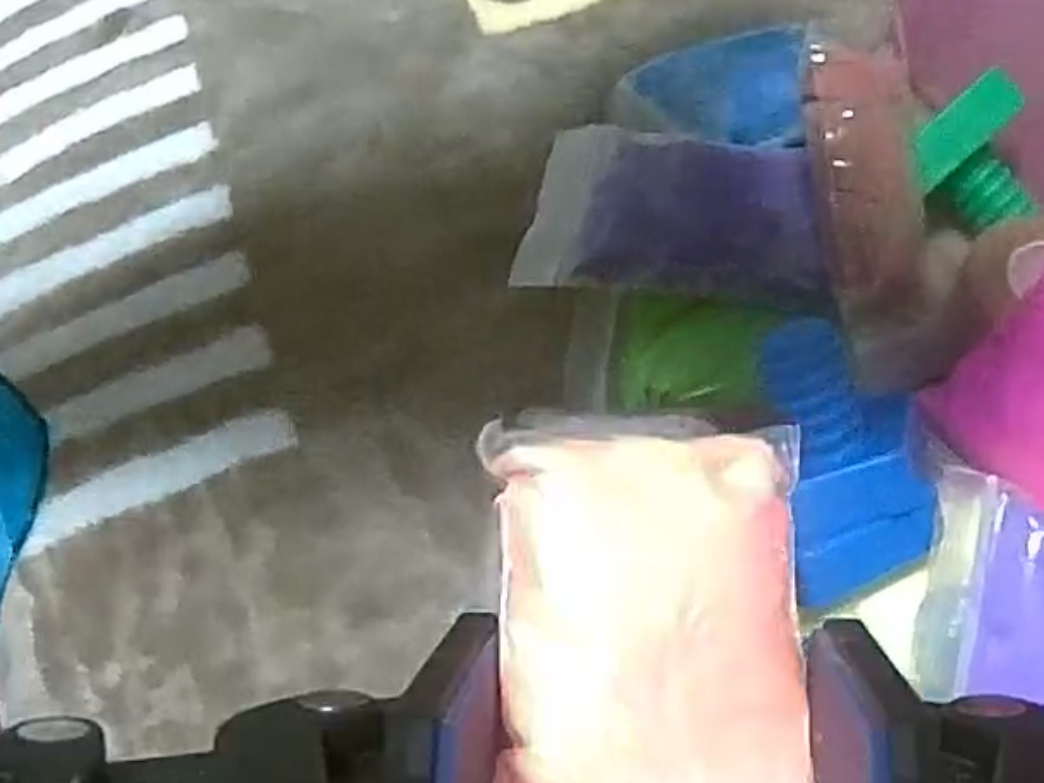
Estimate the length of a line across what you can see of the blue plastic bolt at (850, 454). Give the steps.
Actual size ≈ 4.9 cm
Edges: (827, 321), (873, 584)
Size in the image = sqrt((873 - 827)^2 + (584 - 321)^2) = 267 px
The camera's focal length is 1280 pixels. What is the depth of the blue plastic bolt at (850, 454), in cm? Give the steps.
Depth = focal length * actual size / size in the image = 1280 * 4.9 / 267 = 23.5 cm
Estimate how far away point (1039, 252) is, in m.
0.269
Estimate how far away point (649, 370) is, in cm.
26.1
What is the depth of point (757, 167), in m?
0.278
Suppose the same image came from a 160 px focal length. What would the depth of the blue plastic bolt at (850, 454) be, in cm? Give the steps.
Depth = focal length * actual size / size in the image = 160 * 4.9 / 267 = 2.9 cm
